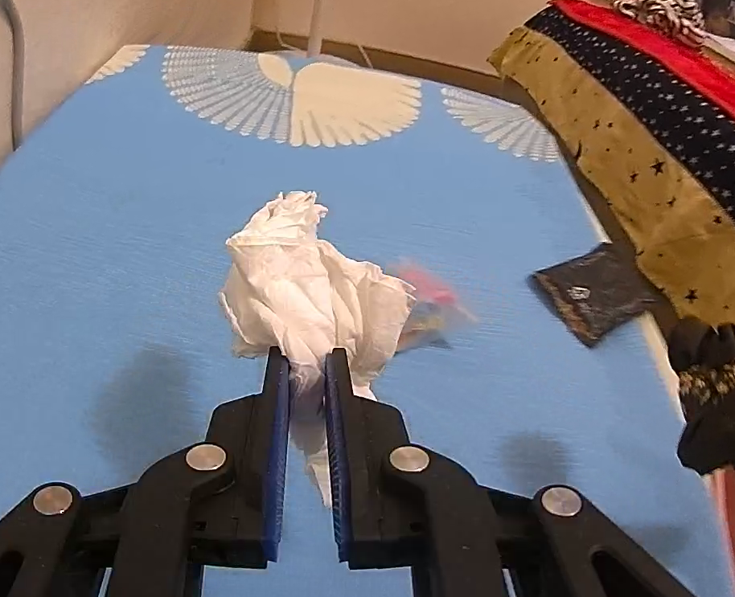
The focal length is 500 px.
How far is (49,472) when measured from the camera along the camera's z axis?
0.522 feet

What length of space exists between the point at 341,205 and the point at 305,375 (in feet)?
0.755

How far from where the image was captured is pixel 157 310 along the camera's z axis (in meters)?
0.233

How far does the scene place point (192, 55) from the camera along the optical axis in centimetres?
44.7

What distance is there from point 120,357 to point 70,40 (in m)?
0.319

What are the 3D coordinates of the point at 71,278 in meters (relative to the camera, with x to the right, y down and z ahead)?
(-0.155, -0.007, 0.229)

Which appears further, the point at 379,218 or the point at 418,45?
the point at 418,45

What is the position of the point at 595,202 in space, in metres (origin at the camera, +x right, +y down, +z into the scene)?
(0.377, -0.145, 0.742)

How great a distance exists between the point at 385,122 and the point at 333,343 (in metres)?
0.355

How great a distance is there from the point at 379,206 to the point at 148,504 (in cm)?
29.7

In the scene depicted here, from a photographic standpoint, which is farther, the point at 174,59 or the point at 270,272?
the point at 174,59

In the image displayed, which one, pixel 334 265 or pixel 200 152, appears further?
pixel 200 152

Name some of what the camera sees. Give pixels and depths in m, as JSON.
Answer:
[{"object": "blue mat", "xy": [3, 325], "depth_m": 0.195}, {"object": "crumpled white tissue", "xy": [301, 291], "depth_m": 0.127}]

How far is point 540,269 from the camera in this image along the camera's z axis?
326 mm

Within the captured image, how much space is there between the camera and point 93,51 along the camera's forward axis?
1.277 feet

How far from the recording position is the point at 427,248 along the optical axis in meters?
0.320

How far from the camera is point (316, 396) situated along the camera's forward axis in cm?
12.3

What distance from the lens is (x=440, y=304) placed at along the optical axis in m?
0.253
